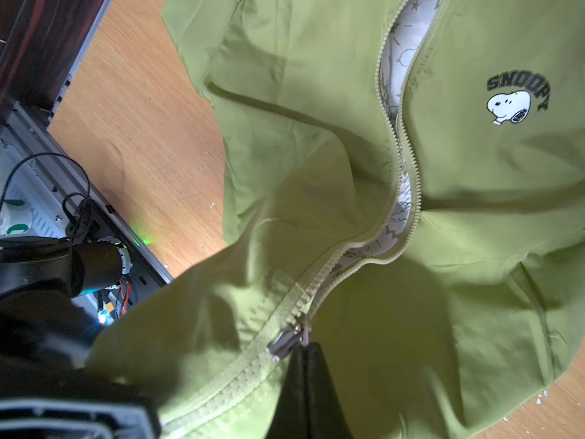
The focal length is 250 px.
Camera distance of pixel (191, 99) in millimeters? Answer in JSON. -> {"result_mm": 340}
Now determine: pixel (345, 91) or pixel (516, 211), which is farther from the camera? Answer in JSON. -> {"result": "pixel (345, 91)"}
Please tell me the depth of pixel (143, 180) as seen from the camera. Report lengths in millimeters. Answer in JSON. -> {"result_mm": 370}
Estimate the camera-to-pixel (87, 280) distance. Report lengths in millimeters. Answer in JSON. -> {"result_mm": 315}
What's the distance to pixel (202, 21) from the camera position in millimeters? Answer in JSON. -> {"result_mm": 287}
